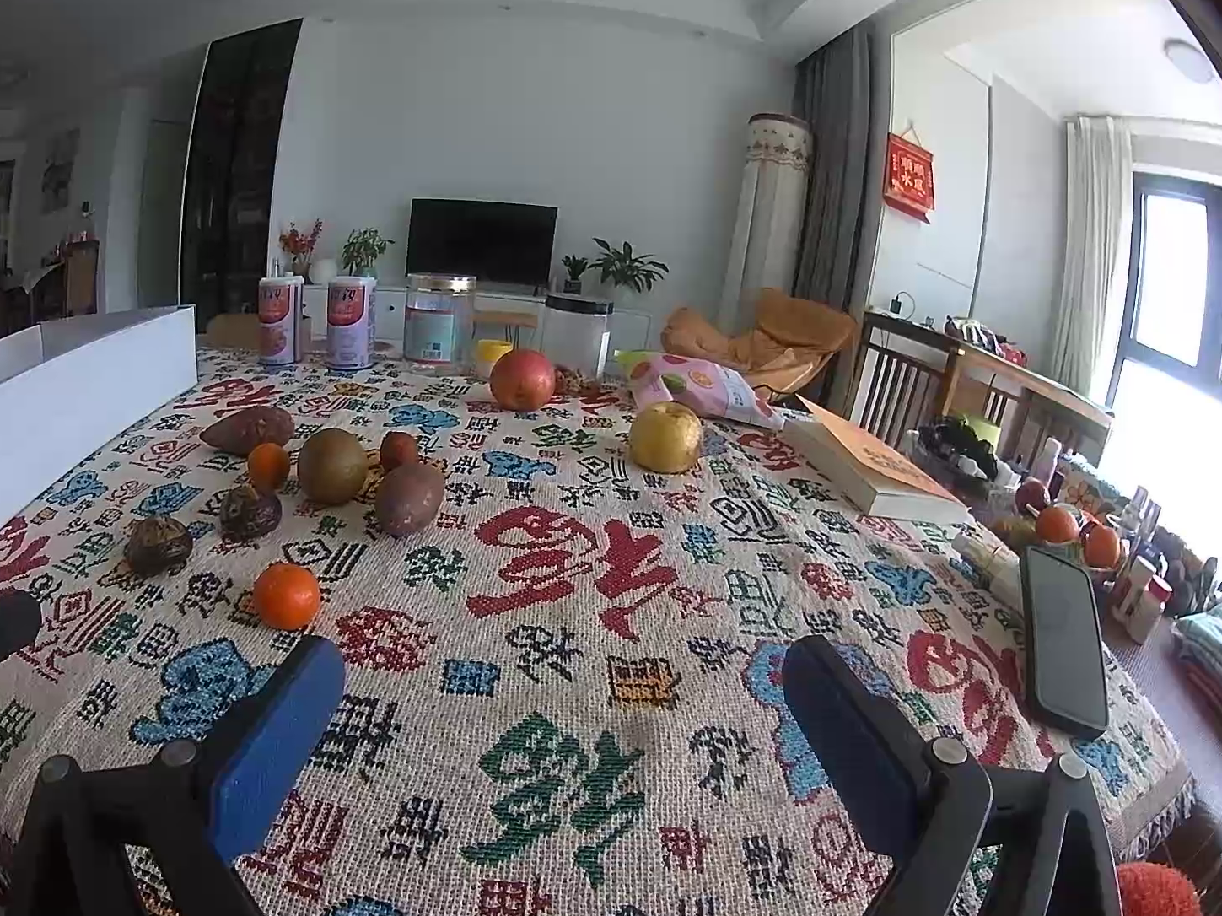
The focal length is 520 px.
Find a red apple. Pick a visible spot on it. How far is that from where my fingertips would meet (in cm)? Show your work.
Where the fingertips would meet: pixel (565, 632), depth: about 12.9 cm
Red apple: pixel (521, 374), depth: about 51.3 cm
Forward = object depth - fingertip depth = 51.3 - 12.9 = 38.4 cm
Right of the fingertips: about -4.0 cm
Down from the fingertips: about -15.1 cm
Distance = sqrt(forward^2 + right^2 + down^2) = sqrt(38.4^2 + (-4.0)^2 + (-15.1)^2) = 41.5 cm
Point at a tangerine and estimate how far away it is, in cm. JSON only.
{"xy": [288, 600], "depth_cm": 20.7}
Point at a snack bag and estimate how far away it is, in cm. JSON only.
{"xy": [704, 386], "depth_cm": 59.2}
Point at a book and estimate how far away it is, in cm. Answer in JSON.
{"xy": [869, 485], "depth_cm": 41.4}
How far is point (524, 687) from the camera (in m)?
0.21
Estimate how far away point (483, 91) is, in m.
2.42
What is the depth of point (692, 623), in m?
0.26
